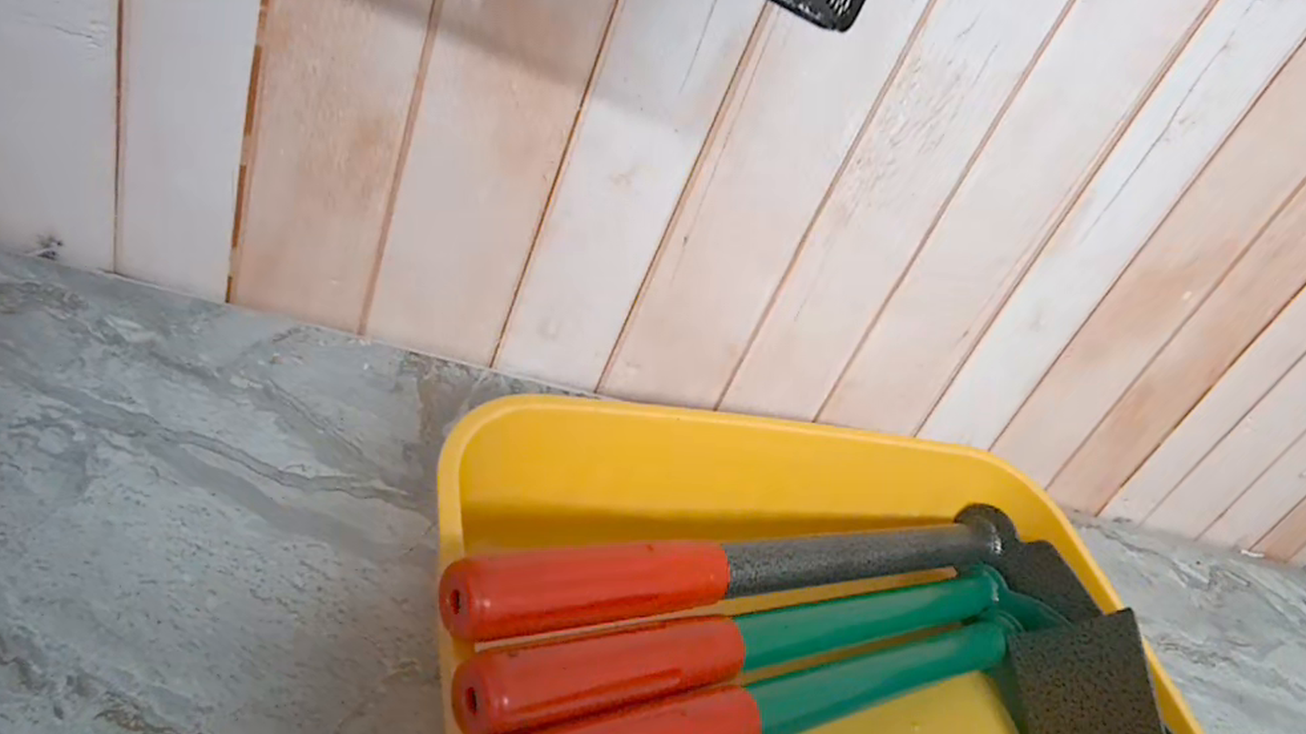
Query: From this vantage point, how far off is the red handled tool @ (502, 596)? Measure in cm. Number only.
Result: 27.4
